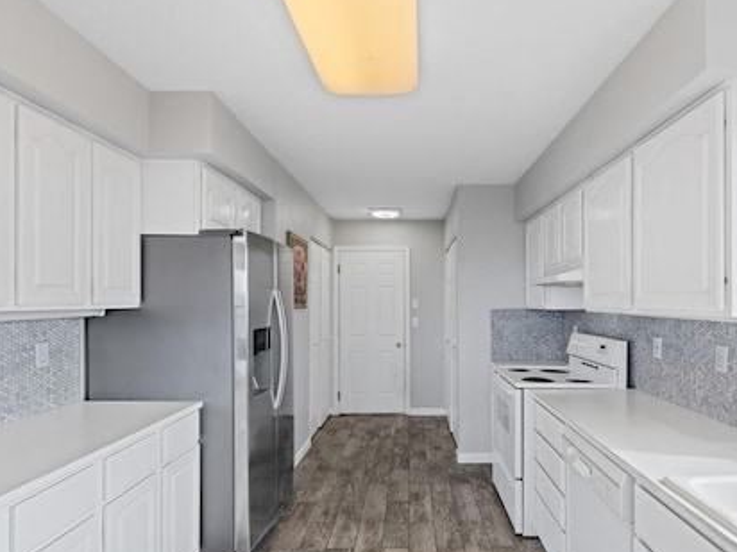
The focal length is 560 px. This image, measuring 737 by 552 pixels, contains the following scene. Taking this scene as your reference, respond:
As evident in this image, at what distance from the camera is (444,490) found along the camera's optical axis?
3.92 meters

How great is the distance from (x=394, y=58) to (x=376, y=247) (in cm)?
468

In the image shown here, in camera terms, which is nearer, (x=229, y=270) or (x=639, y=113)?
(x=639, y=113)

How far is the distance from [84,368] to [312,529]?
1555 millimetres

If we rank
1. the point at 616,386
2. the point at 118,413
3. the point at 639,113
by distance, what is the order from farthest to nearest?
1. the point at 616,386
2. the point at 118,413
3. the point at 639,113

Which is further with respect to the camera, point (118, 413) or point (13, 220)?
point (118, 413)

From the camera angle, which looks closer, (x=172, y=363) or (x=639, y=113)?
(x=639, y=113)

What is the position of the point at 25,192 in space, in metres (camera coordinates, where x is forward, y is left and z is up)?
(2.14, 1.22, 0.30)

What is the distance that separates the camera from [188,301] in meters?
2.90

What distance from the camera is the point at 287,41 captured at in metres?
2.23

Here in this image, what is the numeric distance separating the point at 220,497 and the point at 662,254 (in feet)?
7.70

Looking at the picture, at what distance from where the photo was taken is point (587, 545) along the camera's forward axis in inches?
82.6

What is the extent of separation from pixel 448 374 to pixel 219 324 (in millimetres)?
3581

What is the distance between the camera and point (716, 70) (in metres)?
1.60

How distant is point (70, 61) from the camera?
2259 mm

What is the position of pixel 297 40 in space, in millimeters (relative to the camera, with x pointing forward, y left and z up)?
(2216, 260, 904)

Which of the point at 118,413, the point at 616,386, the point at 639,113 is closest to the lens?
the point at 639,113

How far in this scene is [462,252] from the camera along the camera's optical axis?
4632 millimetres

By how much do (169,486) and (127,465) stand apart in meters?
0.40

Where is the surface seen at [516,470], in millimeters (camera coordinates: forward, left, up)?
(3133, -870, -1144)

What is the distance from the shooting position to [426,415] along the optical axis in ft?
21.5

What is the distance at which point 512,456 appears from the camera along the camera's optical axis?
10.6ft

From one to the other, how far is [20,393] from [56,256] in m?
0.66
